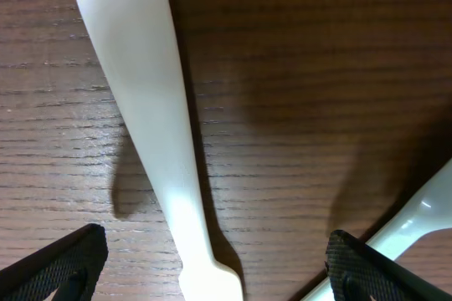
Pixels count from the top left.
> how much do we shift the wrist sideways to center the fingers on the white spoon at [444, 206]
7.5cm right
> In the picture from the camera on the wrist, what's the up/down difference between the white spoon at [444, 206] and the gripper's direction line?
1.8cm up
